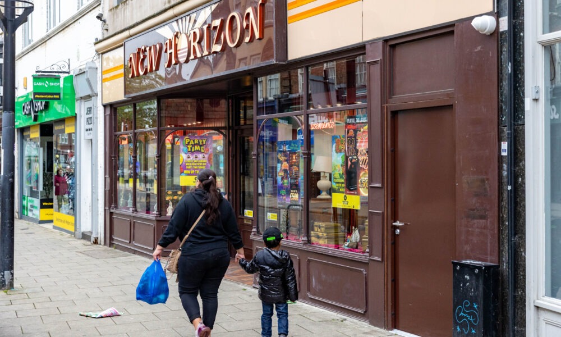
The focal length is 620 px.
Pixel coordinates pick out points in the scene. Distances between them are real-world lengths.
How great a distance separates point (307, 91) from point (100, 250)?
292 inches

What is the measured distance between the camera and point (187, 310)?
6078 millimetres

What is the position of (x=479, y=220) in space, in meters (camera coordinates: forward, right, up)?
(5.75, 1.85, -0.48)

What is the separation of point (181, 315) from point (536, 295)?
4.16 meters

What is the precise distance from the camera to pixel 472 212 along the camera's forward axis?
582 centimetres

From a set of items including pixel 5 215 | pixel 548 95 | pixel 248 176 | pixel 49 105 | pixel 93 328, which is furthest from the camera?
pixel 49 105

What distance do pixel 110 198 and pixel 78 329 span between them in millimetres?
7516

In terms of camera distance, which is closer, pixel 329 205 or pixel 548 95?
pixel 548 95

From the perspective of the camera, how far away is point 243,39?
9047mm

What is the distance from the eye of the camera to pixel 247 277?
10.0 m

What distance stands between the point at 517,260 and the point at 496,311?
48 cm

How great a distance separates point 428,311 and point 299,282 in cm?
224

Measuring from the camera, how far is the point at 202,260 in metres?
6.01

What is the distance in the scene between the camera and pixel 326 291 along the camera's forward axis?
775 centimetres

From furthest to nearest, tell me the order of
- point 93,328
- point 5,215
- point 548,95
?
point 5,215, point 93,328, point 548,95

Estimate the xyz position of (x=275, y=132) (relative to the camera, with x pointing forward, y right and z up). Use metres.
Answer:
(9.02, -0.07, 0.53)

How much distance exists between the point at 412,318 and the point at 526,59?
9.64ft

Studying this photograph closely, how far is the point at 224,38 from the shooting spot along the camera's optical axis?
948 cm

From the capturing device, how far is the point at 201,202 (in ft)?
20.0

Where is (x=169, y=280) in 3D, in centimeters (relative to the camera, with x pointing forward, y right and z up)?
(977, -175, -177)

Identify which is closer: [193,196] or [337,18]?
[193,196]

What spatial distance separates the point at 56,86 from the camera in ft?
52.8
